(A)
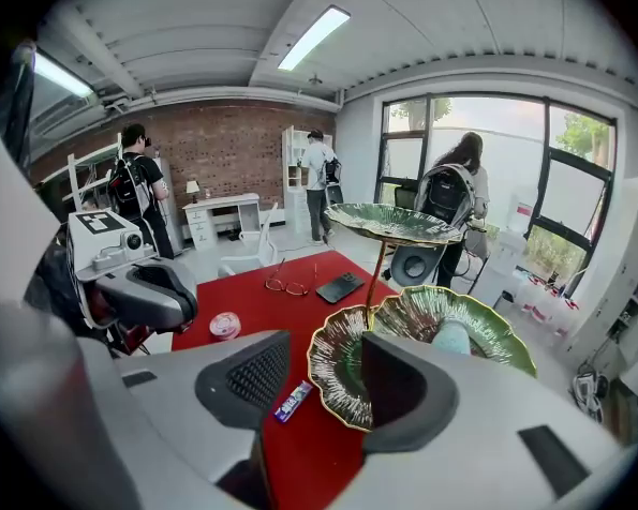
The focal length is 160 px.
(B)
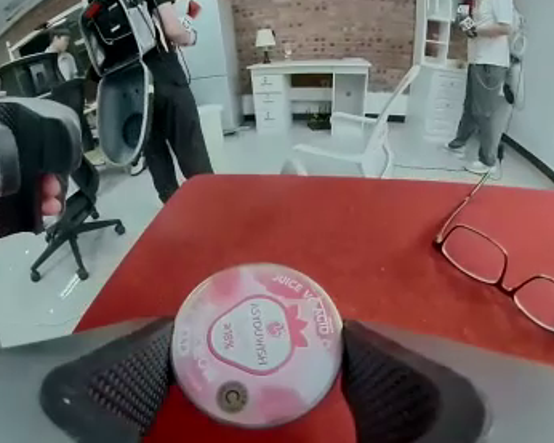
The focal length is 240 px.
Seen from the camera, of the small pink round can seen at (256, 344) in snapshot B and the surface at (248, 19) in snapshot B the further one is the surface at (248, 19) in snapshot B.
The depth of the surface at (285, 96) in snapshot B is 2.47 meters.
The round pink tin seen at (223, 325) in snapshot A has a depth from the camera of 0.32 meters.
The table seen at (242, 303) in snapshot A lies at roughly 0.42 meters from the camera.
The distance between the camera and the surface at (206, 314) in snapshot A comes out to 0.38 meters.
